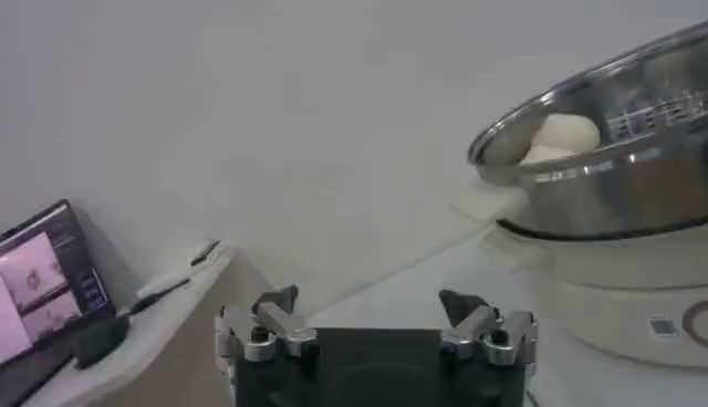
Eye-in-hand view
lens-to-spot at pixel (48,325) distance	707 millimeters
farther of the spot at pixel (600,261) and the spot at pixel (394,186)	the spot at pixel (394,186)
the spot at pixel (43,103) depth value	669 millimeters
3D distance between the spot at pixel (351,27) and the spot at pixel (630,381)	606 millimeters
